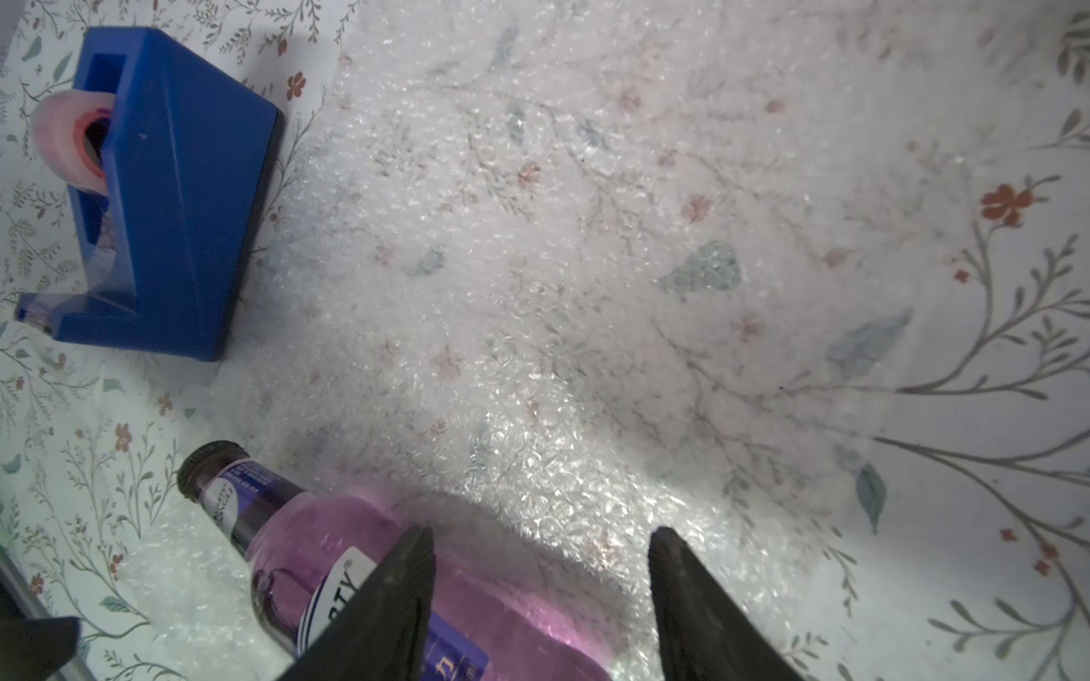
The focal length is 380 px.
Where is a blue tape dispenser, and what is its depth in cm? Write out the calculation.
Location: (166, 194)
Edge pixels: (97, 346), (179, 43)
Size in the image = √((179 - 97)² + (346 - 43)²) = 314 px
Real size ≈ 14.5 cm
Distance from the camera = focal length · real size / size in the image = 380 · 14.5 / 314 = 17.5 cm
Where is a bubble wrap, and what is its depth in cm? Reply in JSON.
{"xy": [531, 265], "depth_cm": 17.9}
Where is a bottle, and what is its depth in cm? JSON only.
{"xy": [319, 542], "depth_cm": 14.4}
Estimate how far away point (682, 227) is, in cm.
16.0
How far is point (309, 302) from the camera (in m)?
0.22
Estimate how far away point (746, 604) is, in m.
0.14
